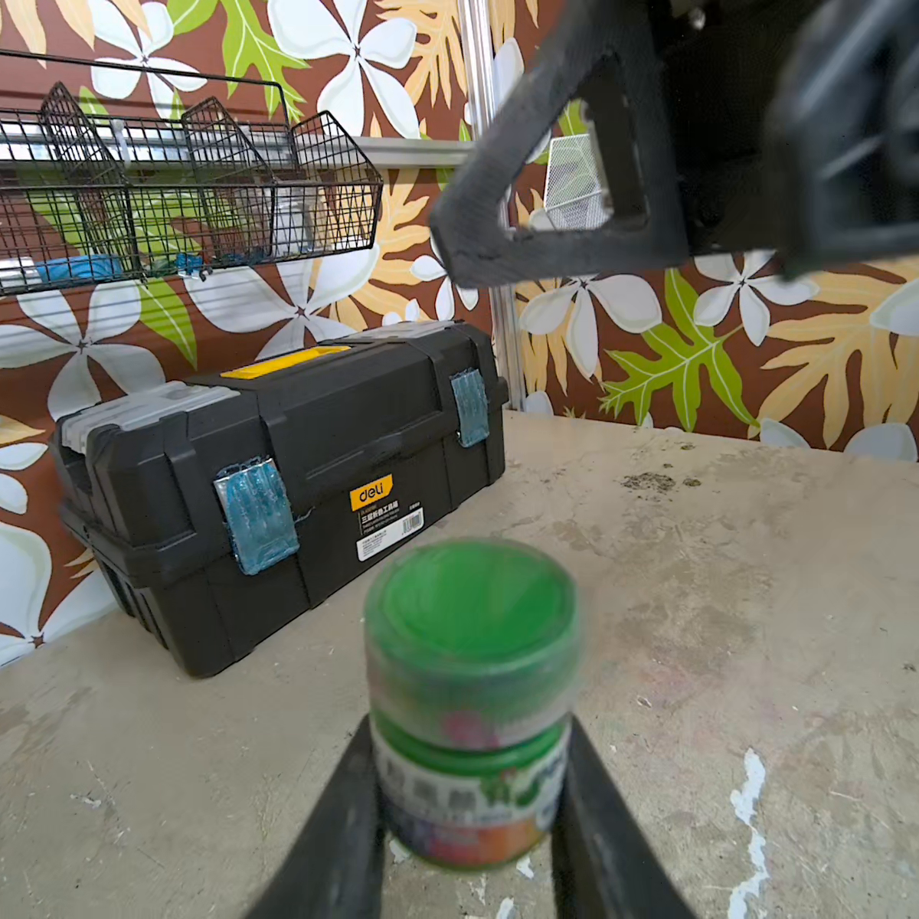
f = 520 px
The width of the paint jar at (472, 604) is 0.027 m.
